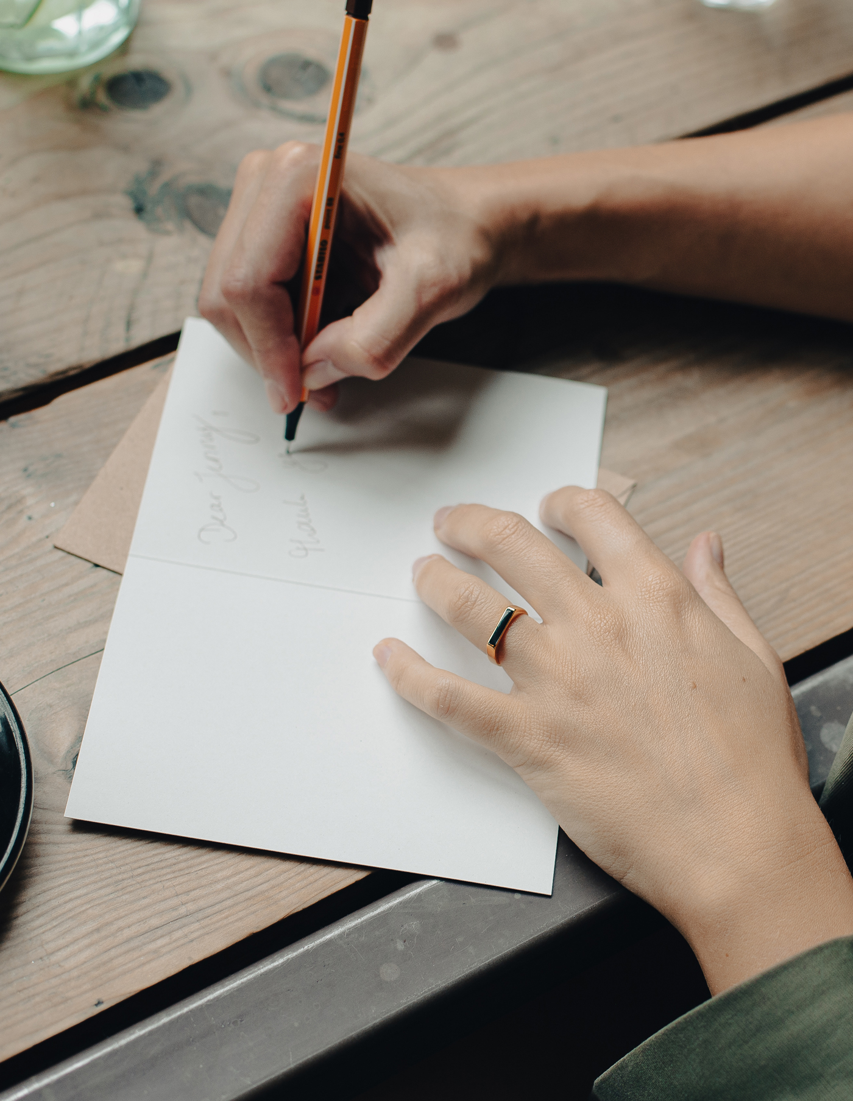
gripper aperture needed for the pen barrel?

8 mm

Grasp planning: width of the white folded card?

135 mm

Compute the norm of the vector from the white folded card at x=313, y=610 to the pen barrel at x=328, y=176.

145 mm

